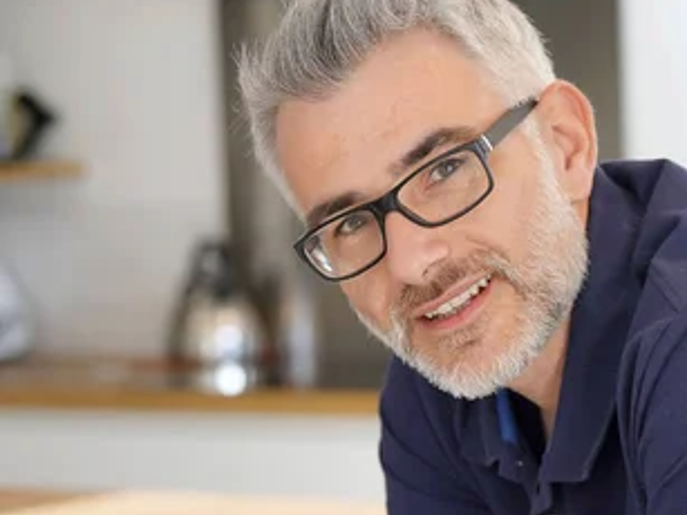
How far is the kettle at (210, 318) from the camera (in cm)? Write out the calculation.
Opposite edges: (219, 240), (218, 394)
Real span ≈ 30.3 cm
Apparent span = √((219 − 218)² + (394 − 240)²) = 154 px
Focal length ≈ 2030 px
Distance from the camera = focal length × real span ÷ apparent span = 2030 × 30.3 ÷ 154 = 399.4 cm
